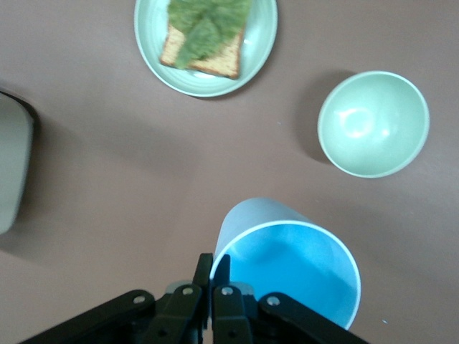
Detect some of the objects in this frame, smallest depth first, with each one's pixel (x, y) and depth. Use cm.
- green lettuce leaf: [206, 25]; 36.5 cm
- bread slice: [226, 63]; 38.9 cm
- mint green bowl: [374, 124]; 39.4 cm
- mint green plate: [150, 16]; 40.1 cm

